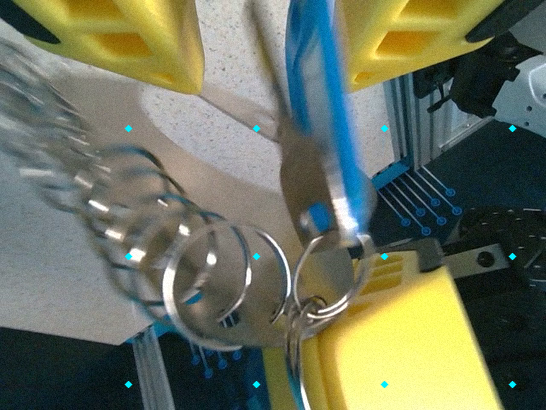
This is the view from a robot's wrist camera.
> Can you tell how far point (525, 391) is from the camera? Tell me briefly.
Seen from the camera, point (525, 391) lies at a depth of 10.1 cm.
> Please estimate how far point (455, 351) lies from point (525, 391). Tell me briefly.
Measured point to point, point (455, 351) and point (525, 391) are 6.3 cm apart.
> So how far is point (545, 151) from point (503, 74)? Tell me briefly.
From point (545, 151) to point (503, 74) it is 40.7 cm.
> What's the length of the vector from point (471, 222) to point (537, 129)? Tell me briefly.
Measured point to point, point (471, 222) and point (537, 129) are 24.0 cm apart.
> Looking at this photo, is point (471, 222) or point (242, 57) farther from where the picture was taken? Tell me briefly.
From the camera's viewpoint, the farther of point (471, 222) and point (242, 57) is point (242, 57).
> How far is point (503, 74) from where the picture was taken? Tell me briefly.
In this image, the depth of point (503, 74) is roughly 36.7 cm.
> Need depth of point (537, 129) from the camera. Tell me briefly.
The z-distance from the camera to point (537, 129) is 36.4 cm.
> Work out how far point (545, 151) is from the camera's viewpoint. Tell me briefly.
Point (545, 151) is at a depth of 65.5 cm.
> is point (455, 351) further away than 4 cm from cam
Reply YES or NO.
YES.
